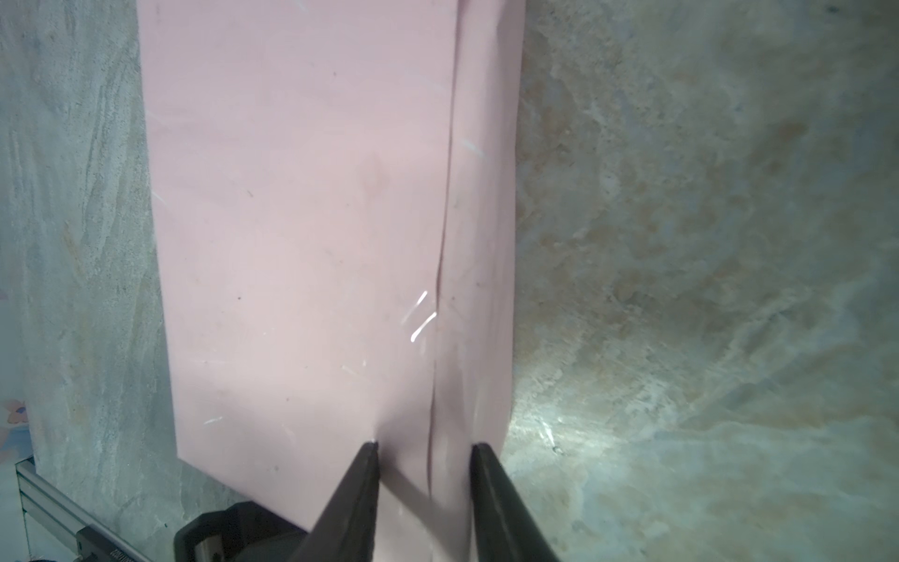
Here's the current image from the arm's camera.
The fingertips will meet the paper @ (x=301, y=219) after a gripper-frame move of 37 millimeters to the left, 59 millimeters up and 34 millimeters forward.
